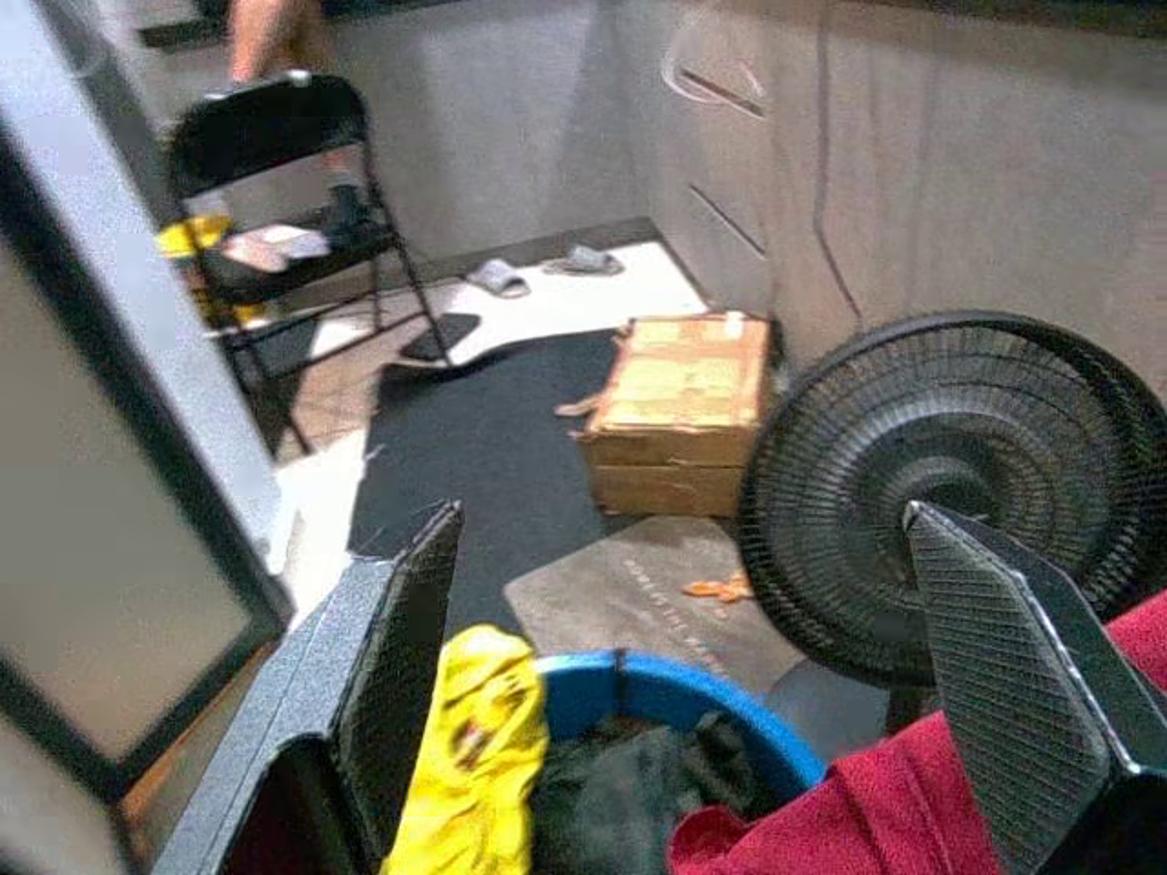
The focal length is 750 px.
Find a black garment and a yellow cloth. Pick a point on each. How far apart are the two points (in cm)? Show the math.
Black garment: pixel (617, 788), depth ~ 47.5 cm
Yellow cloth: pixel (484, 742), depth ~ 46.7 cm
Gap in the image plane ~ 9.0 cm
Depth gap = 47.5 - 46.7 = 0.8 cm
Distance = sqrt(gap in the image plane**2 + depth gap**2) = sqrt(9.0**2 + 0.8**2) = 9.0 cm
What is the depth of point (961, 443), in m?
0.577
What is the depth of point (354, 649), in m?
0.076
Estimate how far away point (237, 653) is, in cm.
116.3
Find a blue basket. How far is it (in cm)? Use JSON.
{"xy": [597, 684], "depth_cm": 49.9}
